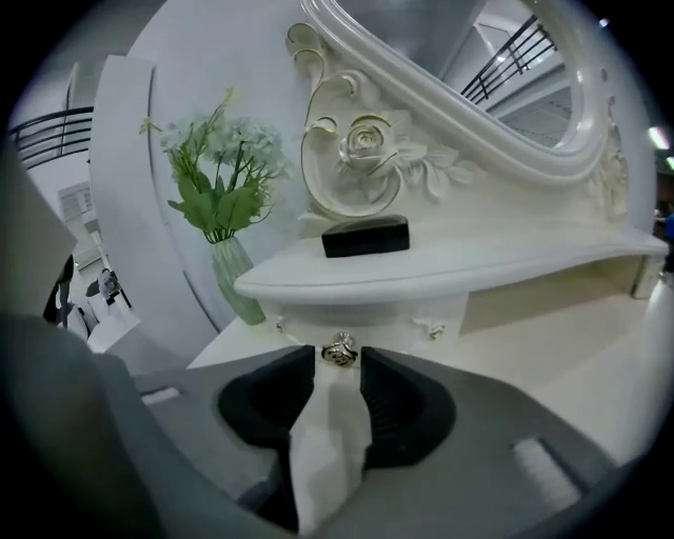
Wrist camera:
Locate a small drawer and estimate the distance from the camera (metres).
(390, 315), 0.099 meters

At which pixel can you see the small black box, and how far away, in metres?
(364, 237), 0.117 meters

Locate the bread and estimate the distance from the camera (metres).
No bread in view.

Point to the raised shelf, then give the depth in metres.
(475, 263), 0.077 meters

